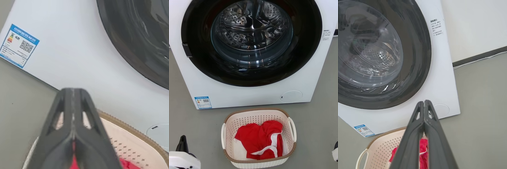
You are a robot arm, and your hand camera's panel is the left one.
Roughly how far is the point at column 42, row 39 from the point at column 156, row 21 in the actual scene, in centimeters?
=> about 24.0 cm
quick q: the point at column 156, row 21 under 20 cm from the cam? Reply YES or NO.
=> NO
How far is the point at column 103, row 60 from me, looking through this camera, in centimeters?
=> about 54.3 cm
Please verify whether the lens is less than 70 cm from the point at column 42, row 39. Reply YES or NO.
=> YES
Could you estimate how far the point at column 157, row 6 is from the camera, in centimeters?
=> about 43.6 cm
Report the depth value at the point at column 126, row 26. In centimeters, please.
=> about 45.4 cm
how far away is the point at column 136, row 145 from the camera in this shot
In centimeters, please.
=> about 56.2 cm
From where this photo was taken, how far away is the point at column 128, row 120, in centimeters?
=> about 67.6 cm
